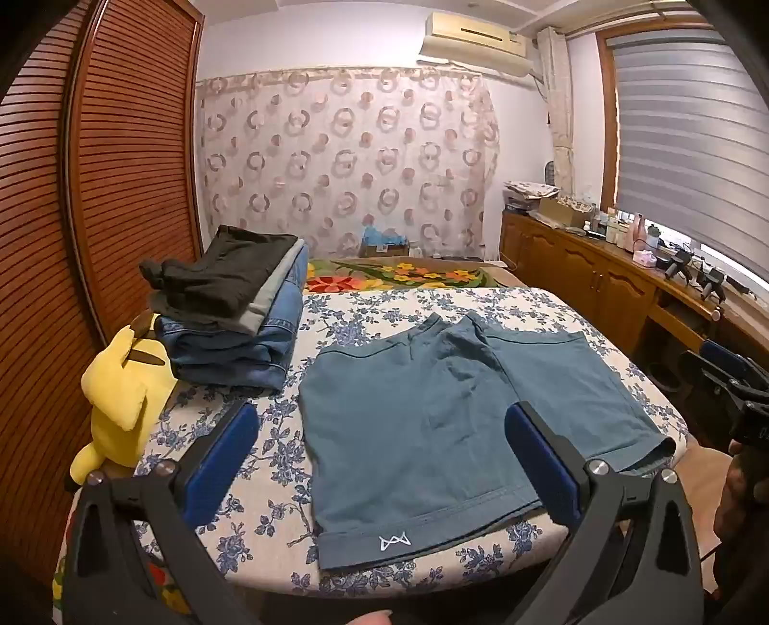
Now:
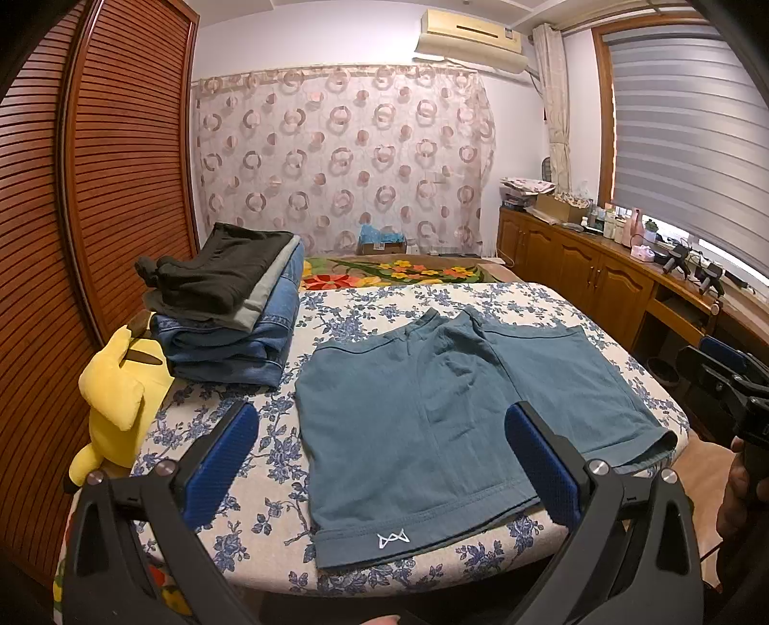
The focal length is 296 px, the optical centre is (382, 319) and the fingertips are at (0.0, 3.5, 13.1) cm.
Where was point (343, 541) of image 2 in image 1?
[345, 543]
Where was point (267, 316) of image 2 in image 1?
[271, 319]
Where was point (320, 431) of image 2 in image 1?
[323, 435]
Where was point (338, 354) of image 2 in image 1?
[341, 358]
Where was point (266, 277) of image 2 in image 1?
[270, 280]
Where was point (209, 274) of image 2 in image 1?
[214, 277]
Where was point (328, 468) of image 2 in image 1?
[331, 472]
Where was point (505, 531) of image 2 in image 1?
[504, 534]
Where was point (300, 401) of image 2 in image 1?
[303, 405]
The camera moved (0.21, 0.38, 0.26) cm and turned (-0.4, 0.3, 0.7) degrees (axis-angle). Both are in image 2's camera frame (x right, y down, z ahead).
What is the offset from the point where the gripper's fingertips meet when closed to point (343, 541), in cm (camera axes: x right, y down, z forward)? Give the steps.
Same point in image 1: (345, 543)
Lens distortion: too large to triangulate
Estimated depth ≈ 16.1 cm
Right of the camera ≈ -2.7 cm
Down from the camera ≈ 15.4 cm
Offset = (right, down, depth) − fingertips = (-2.7, 15.4, 16.1) − (0.0, 3.5, 13.1) = (-2.7, 11.9, 3.0) cm
Between the fingers? no
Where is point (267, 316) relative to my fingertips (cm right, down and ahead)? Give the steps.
Same point in image 1: (271, 319)
Lens distortion: small
With the camera's turn undone = (271, 319) rotated by (0.4, -0.3, -0.7) degrees = (269, 318)
Shift in x = 269 − 267 = 2 px, too small to triangulate
Estimated depth ≈ 31.8 cm
Right of the camera ≈ -13.0 cm
Down from the camera ≈ -0.4 cm
Offset = (right, down, depth) − fingertips = (-13.0, -0.4, 31.8) − (0.0, 3.5, 13.1) = (-13.0, -3.9, 18.7) cm
Between the fingers? no
